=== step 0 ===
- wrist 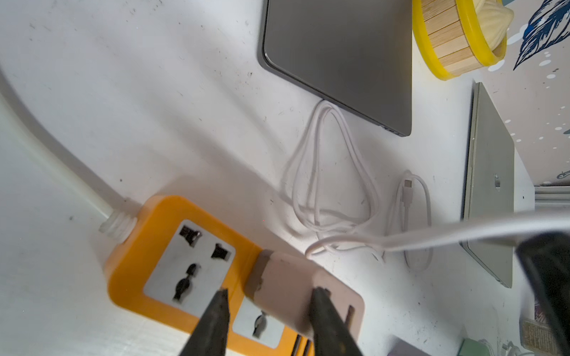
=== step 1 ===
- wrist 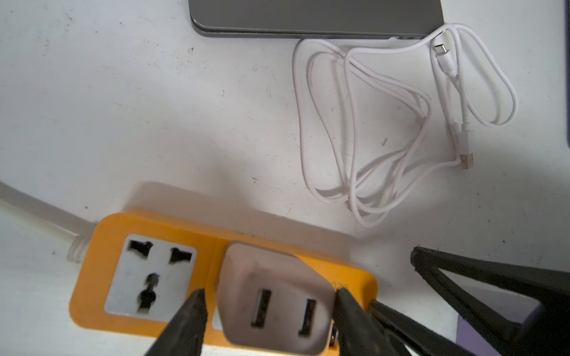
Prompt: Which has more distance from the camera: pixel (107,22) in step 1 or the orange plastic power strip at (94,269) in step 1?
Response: Farther: pixel (107,22) in step 1

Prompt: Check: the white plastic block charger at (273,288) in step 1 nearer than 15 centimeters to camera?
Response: Yes.

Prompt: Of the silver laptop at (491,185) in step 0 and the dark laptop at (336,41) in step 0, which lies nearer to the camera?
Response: The dark laptop.

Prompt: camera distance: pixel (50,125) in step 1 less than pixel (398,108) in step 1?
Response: Yes.

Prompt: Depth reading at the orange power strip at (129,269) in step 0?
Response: 9.7 centimeters from the camera.

